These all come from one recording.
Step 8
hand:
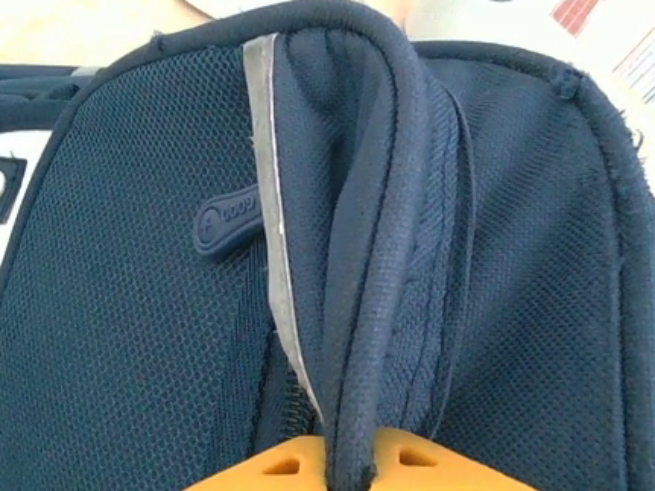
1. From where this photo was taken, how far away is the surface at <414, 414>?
9.9 centimetres.
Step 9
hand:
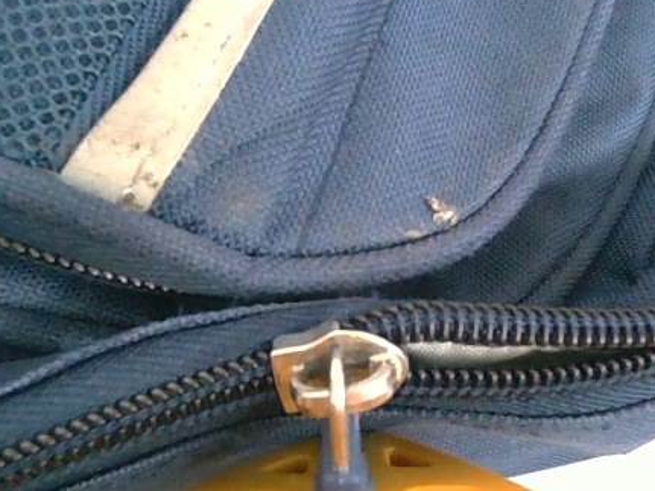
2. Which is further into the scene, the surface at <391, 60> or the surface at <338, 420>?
The surface at <391, 60>.
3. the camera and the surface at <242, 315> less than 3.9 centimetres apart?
Nope.
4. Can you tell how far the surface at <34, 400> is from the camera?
7.9 centimetres.
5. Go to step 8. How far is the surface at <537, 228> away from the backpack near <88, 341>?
9.6 centimetres.
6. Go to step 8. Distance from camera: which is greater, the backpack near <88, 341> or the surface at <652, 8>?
The surface at <652, 8>.
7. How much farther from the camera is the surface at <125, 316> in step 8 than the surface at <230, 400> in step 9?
4.7 centimetres.
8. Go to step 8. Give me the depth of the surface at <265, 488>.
7.3 centimetres.
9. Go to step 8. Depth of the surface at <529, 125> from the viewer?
11.6 centimetres.
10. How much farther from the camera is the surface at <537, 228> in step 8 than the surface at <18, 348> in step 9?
2.0 centimetres.
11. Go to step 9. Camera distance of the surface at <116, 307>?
9.1 centimetres.
